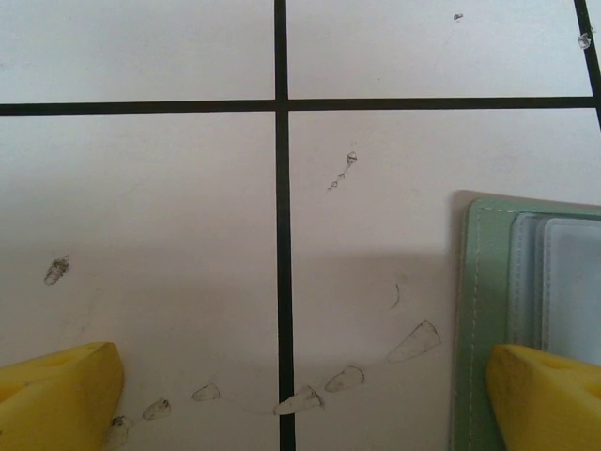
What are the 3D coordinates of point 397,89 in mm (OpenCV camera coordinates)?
(31, -43, 115)

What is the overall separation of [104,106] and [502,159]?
121mm

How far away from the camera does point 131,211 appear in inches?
4.15

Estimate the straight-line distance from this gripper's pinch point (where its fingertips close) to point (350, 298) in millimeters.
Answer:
21

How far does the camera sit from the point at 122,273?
4.00 inches

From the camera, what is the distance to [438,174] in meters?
0.109

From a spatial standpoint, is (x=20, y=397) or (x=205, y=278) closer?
(x=20, y=397)

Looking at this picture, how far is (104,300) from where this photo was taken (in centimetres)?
10.0

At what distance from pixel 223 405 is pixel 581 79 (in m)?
0.145

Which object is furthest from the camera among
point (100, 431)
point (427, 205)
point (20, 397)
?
point (427, 205)

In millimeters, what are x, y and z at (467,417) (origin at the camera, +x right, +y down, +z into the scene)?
(43, 49, 94)

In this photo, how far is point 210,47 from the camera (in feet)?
0.384

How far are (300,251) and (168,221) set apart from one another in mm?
38

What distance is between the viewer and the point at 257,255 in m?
0.103

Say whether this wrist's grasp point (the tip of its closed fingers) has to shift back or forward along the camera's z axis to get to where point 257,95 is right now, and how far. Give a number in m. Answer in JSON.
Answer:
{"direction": "forward", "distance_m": 0.020}

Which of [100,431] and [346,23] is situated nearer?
[100,431]

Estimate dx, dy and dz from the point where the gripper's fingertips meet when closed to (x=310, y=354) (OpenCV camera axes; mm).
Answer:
(2, -1, 4)

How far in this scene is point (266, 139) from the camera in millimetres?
111

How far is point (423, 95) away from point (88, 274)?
112 mm

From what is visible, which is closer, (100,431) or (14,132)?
(100,431)

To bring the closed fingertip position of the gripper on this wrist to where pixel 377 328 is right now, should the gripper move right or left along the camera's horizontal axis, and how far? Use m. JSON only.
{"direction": "right", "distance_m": 0.020}

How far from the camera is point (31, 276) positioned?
101 mm

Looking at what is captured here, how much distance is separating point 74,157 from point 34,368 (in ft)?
0.199

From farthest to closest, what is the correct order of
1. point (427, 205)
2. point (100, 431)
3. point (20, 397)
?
1. point (427, 205)
2. point (100, 431)
3. point (20, 397)

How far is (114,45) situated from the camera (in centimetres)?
11.7

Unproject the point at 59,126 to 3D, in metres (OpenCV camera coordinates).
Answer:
(-0.072, -0.030, 0.110)

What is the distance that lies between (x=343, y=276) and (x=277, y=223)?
0.024 m
